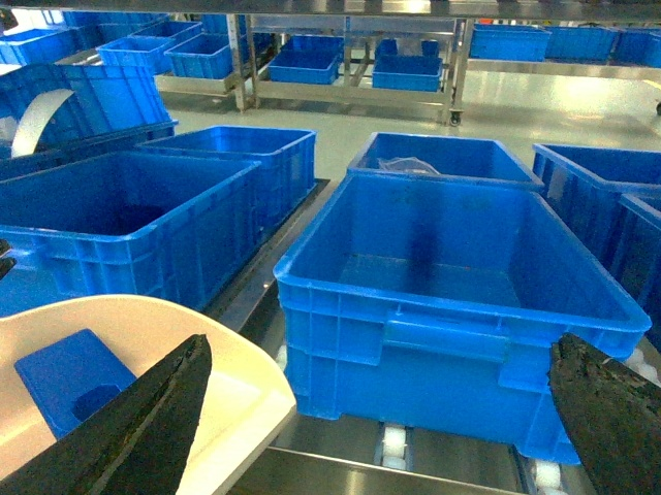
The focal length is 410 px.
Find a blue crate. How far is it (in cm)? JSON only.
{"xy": [492, 291], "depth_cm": 70.8}
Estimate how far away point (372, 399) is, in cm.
41.7
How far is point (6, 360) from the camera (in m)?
0.31
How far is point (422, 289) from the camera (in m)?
0.71
